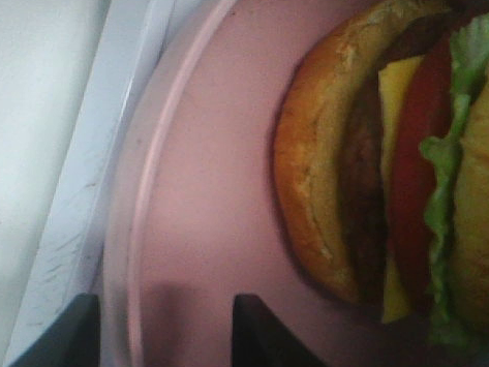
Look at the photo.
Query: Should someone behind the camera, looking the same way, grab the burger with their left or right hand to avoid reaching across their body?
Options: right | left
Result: right
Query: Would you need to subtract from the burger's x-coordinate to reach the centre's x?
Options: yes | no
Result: yes
